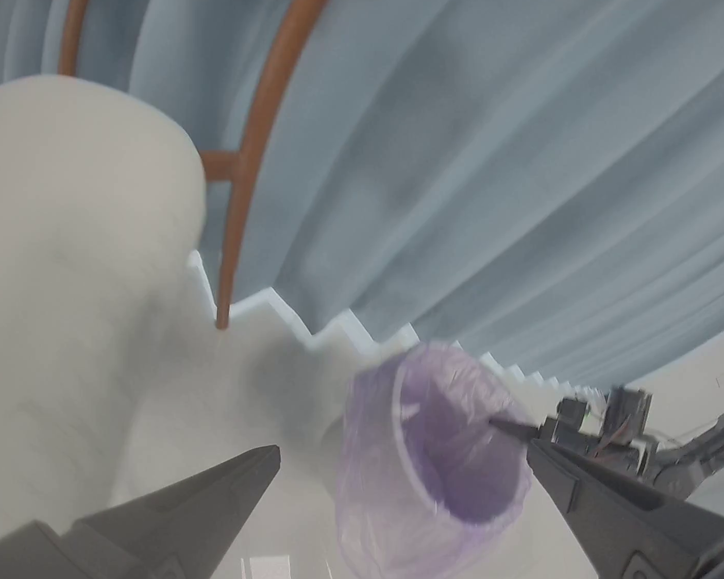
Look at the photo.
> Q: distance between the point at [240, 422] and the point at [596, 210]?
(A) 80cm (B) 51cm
(A) 80cm
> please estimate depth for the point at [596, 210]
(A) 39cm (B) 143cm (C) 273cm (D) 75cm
(A) 39cm
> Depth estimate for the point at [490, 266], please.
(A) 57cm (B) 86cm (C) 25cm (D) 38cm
(A) 57cm
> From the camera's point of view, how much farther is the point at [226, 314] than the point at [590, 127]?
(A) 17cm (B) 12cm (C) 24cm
(C) 24cm
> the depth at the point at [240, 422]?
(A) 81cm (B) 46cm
(B) 46cm
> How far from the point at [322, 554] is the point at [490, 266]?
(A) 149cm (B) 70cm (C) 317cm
(B) 70cm
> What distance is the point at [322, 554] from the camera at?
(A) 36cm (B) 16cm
(A) 36cm
